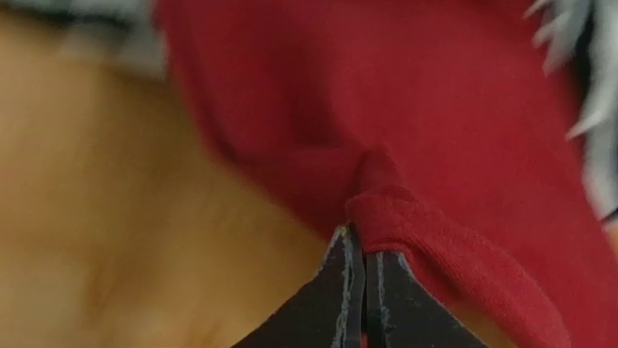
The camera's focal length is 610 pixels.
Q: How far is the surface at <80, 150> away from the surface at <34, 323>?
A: 0.119 meters.
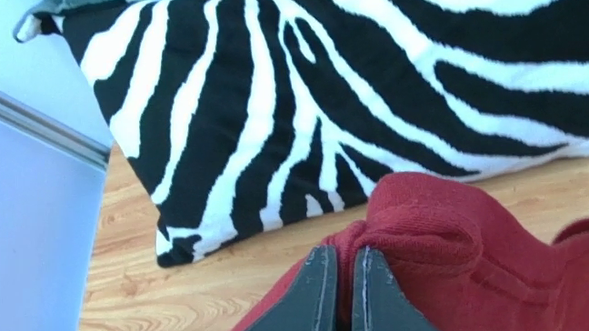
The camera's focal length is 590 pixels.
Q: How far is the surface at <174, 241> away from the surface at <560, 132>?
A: 0.492 meters.
